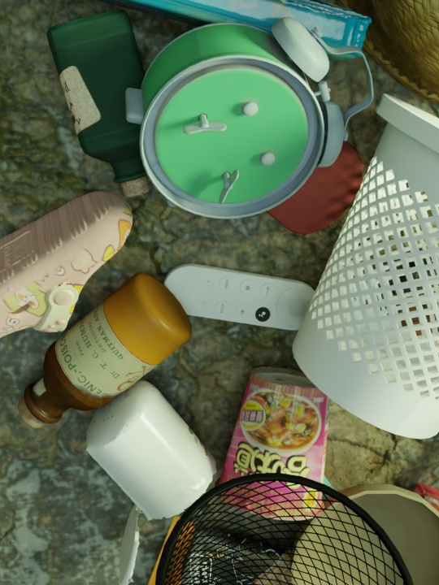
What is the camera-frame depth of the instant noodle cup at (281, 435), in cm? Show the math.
Opposite edges: (280, 369), (280, 516)
Real size across the line of sight ≈ 12.7 cm
Apparent size = 516 − 369 = 147 px
Focal length ≈ 750 px
Distance from the camera = focal length × real size / apparent size = 750 × 12.7 / 147 = 64.8 cm
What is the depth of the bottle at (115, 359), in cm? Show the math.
Opposite edges: (23, 419), (175, 297)
Real size across the line of sight ≈ 15.9 cm
Apparent size = √((175 − 23)² + (419 − 297)²) = 195 px
Distance from the camera = focal length × real size / apparent size = 750 × 15.9 / 195 = 61.2 cm
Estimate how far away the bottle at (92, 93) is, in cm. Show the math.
Opposite edges: (85, 17), (137, 196)
Real size across the line of sight ≈ 14.0 cm
Apparent size = √((137 − 85)² + (196 − 17)²) = 186 px
Distance from the camera = focal length × real size / apparent size = 750 × 14.0 / 186 = 56.5 cm
